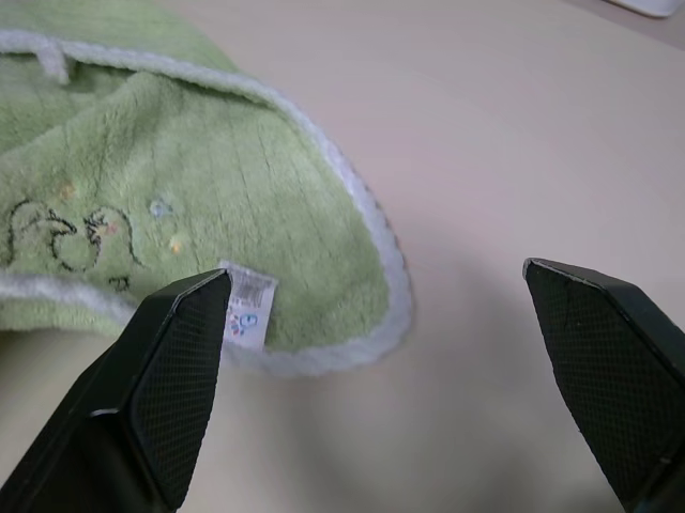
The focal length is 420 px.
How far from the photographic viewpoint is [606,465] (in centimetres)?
7.2

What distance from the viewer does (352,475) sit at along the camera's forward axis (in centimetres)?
11.9

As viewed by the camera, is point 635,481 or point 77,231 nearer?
point 635,481

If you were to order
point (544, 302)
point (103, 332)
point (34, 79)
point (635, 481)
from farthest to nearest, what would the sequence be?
1. point (34, 79)
2. point (103, 332)
3. point (544, 302)
4. point (635, 481)

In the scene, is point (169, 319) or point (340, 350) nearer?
point (169, 319)

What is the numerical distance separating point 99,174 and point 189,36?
4.88 inches

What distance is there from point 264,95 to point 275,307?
4.69 inches

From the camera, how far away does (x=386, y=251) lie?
0.547 feet

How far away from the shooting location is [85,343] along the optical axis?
0.131m

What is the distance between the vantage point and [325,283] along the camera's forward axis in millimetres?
156

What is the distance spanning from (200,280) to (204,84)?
155mm

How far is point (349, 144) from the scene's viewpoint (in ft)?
0.660

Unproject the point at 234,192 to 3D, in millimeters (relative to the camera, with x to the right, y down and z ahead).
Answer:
(-42, -26, 175)

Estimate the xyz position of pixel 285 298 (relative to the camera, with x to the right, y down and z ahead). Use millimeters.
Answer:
(-18, 15, 151)

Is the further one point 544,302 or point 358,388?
point 358,388

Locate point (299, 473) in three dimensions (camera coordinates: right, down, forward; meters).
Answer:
(-0.010, 0.060, 0.116)

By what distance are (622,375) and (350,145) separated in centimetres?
15.6

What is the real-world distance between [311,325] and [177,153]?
9.7 cm

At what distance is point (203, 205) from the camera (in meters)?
0.167

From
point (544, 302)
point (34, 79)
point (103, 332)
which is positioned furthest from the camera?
point (34, 79)

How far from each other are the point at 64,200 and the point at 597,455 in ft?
0.595

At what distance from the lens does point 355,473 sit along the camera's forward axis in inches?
4.68

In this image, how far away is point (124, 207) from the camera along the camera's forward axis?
0.160 metres
